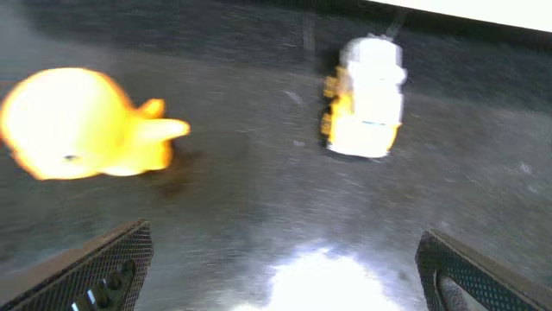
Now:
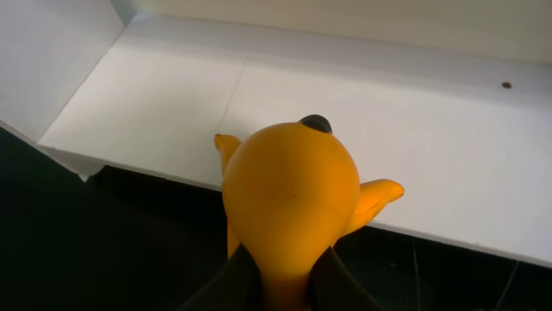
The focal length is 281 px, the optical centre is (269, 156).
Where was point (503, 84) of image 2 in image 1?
out of view
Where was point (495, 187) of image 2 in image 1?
out of view
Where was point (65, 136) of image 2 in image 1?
out of view
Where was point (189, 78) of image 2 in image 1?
out of view
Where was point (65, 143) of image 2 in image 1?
out of view
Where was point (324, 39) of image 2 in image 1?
out of view
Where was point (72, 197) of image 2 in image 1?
out of view
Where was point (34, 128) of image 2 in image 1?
out of view
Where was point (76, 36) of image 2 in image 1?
out of view
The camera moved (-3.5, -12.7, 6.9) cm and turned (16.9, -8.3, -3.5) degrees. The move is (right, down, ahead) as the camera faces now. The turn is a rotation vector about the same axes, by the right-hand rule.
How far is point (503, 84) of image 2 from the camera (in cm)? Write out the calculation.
In image 1: out of view, so can't triangulate
Depth by eye ≈ 26.2 cm
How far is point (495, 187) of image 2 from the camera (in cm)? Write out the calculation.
In image 1: out of view, so can't triangulate
Depth by eye ≈ 21.2 cm
